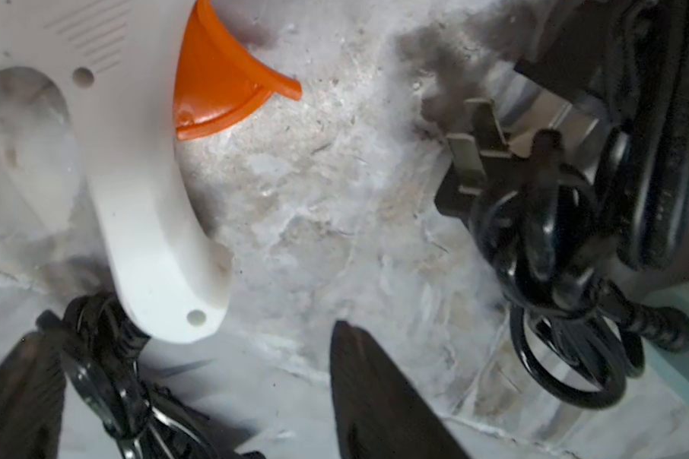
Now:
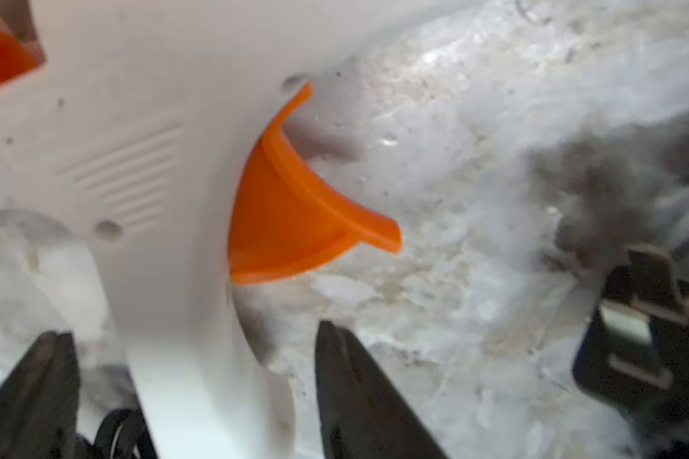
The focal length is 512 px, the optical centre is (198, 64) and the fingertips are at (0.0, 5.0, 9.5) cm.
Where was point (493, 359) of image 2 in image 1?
[387, 225]
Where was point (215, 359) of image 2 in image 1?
[169, 196]
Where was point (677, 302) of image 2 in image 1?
[503, 144]
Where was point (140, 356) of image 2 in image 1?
[105, 186]
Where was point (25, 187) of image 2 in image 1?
[19, 41]
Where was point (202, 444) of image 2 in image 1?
[156, 275]
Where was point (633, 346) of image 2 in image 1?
[472, 174]
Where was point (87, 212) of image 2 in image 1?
[67, 61]
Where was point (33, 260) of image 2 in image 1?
[10, 155]
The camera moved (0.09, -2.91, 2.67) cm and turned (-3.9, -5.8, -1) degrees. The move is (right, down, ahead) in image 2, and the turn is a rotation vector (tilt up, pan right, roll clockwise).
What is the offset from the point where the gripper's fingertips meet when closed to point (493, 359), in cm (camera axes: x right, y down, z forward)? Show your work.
In image 1: (387, 225)
Lens distortion: small
Without the rotation = (387, 225) rotated by (3.9, 5.8, 1) degrees = (441, 197)
Parallax in y = 197 - 359 = -162 px
Pixels from centre = 197 - 64 = 133 px
Depth = (focal length × move down - pixels from centre × move ahead) / parallax = (512 × (-2.91) - 133 × 2.67) / (-162) = (-1489.92 - 355.11) / (-162) = -1845.03 / (-162) = 11.4 cm
Right of the camera ≈ 6.6 cm
Down from the camera ≈ 6.1 cm
Offset = (right, down, depth) - fingertips = (6.6, 6.1, 11.4) - (0.0, 5.0, 9.5) = (6.6, 1.1, 1.9) cm
Between the fingers? no
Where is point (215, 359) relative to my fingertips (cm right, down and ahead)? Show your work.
In image 1: (169, 196)
Lens distortion: small
Without the rotation = (169, 196) rotated by (3.9, 5.8, 1) degrees = (219, 159)
Parallax in y = 159 - 359 = -200 px
Pixels from centre = 159 - 64 = 95 px
Depth = (focal length × move down - pixels from centre × move ahead) / parallax = (512 × (-2.91) - 95 × 2.67) / (-200) = (-1489.92 - 253.65) / (-200) = -1743.57 / (-200) = 8.7 cm
Right of the camera ≈ 0.3 cm
Down from the camera ≈ 4.7 cm
Offset = (right, down, depth) - fingertips = (0.3, 4.7, 8.7) - (0.0, 5.0, 9.5) = (0.3, -0.3, -0.8) cm
Between the fingers? yes
